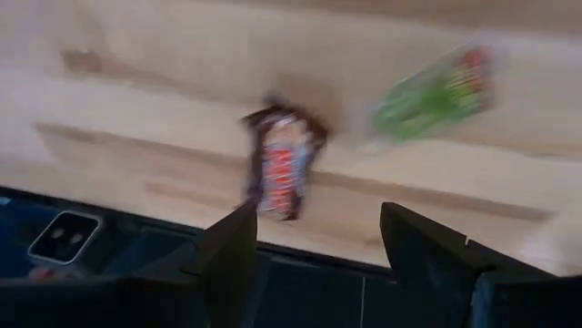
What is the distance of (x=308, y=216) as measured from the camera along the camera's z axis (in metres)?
0.216

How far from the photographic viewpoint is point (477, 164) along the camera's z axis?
15.5 centimetres

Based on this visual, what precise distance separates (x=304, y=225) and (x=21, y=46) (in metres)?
0.203

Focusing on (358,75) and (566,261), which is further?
(566,261)

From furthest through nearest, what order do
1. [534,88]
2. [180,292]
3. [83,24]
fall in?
1. [83,24]
2. [534,88]
3. [180,292]

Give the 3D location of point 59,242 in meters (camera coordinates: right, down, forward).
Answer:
(-0.199, 0.065, 0.244)

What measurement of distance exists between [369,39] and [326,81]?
27mm

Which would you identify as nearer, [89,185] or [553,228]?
[553,228]

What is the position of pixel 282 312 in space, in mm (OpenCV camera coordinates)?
(-12, 126, 253)

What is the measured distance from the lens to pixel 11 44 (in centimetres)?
16.1

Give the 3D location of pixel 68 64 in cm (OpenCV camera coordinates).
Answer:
(-12.7, -5.6, 16.3)

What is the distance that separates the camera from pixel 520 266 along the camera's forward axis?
0.202 ft

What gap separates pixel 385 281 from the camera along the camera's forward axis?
0.257 meters

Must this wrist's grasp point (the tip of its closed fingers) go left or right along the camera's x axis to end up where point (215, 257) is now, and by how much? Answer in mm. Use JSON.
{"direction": "left", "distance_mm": 29}

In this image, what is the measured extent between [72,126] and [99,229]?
0.328 ft

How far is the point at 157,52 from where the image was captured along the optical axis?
14.7 centimetres

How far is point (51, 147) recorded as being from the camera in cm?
22.2

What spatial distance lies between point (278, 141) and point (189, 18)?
0.243 ft

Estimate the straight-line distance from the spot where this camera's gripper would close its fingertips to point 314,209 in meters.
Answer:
0.100

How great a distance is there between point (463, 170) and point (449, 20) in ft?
0.270

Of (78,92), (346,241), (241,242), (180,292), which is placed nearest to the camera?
(180,292)

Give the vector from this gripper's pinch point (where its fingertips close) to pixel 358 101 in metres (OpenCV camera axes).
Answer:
(0.020, -0.049, 0.034)

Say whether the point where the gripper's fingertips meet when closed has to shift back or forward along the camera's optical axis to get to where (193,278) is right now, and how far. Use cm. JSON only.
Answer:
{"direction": "back", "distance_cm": 5.2}

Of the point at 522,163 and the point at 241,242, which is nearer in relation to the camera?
the point at 241,242

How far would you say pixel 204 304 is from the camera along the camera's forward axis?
60 millimetres

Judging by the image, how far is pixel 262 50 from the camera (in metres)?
0.135

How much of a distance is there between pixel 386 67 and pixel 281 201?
0.366 ft
